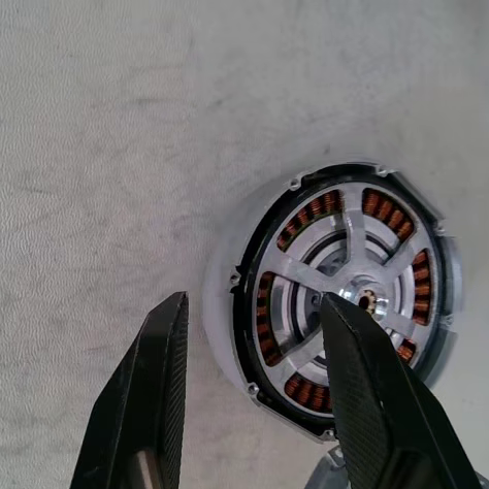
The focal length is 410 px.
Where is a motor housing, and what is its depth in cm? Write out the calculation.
Location: (230, 311)
Endpoints: (216, 360), (442, 225)
Size in the image = √((442 - 216)² + (360 - 225)²) = 263 px
Real size ≈ 9.6 cm
Distance from the camera = focal length × real size / size in the image = 410 × 9.6 / 263 = 15.0 cm
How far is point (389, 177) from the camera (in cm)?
13.7
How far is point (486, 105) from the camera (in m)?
0.209
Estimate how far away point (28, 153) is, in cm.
13.3
